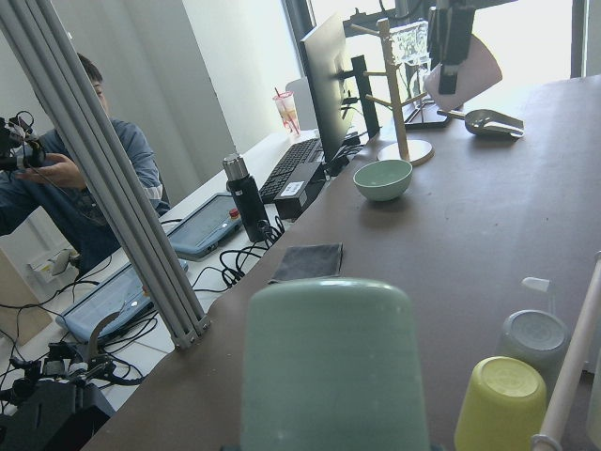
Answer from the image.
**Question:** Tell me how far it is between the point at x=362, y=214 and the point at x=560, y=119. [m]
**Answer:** 0.580 m

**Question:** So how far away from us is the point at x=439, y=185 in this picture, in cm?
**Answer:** 99.1 cm

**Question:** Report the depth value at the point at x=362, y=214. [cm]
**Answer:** 97.8 cm

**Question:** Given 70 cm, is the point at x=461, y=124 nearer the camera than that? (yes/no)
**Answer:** No

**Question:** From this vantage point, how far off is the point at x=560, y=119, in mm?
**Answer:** 1094 mm

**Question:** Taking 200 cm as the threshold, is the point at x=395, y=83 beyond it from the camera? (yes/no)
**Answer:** No

